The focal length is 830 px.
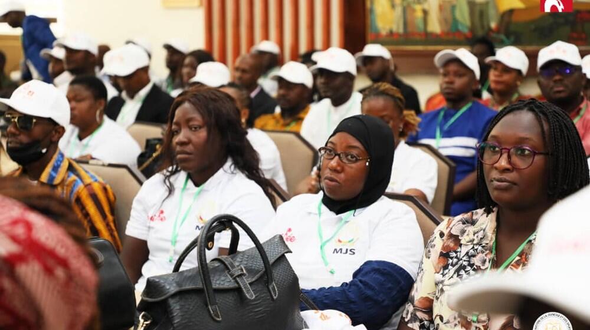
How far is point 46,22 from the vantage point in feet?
29.6

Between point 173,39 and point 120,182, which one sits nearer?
point 120,182

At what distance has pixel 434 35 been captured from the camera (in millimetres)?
8766

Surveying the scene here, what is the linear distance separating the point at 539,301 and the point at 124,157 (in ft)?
14.7

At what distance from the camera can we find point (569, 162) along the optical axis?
2.38 meters

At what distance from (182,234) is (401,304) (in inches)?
42.4

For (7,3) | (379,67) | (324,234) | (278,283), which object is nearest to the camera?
(278,283)

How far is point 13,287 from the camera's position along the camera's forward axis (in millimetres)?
862

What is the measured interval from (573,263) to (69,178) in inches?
123

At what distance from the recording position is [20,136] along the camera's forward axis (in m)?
3.82

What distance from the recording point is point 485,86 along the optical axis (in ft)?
22.2

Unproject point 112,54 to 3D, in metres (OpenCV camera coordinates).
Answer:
(-1.60, -0.97, 7.29)

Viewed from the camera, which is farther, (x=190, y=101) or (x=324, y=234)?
(x=190, y=101)

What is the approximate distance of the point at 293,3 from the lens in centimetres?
979

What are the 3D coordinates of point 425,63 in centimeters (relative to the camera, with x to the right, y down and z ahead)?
(138, -108, 881)

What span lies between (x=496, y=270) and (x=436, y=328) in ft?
0.85

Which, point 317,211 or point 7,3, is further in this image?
point 7,3

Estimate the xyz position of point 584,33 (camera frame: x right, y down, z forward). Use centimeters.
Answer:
(272, -124, 780)

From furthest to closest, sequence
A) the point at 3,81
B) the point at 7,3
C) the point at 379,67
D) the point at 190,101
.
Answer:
1. the point at 3,81
2. the point at 7,3
3. the point at 379,67
4. the point at 190,101

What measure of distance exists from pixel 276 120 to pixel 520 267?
14.7 feet

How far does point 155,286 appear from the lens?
212 centimetres

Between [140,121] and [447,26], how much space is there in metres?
3.64

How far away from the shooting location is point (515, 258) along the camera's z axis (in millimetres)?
2348
